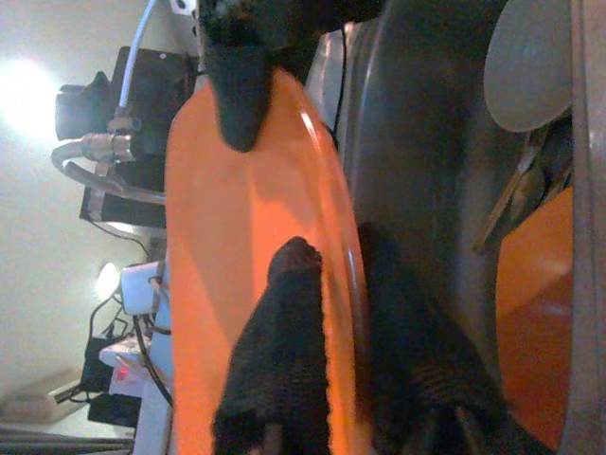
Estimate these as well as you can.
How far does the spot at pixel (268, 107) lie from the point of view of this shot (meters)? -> 0.136 m
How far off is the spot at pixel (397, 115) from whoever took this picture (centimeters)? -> 51.1 cm
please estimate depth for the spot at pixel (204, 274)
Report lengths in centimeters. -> 22.6 cm
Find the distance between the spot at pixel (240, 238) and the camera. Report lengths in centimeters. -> 18.4 cm
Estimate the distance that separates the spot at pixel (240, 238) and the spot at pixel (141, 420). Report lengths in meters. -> 0.439 m
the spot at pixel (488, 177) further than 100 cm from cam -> no
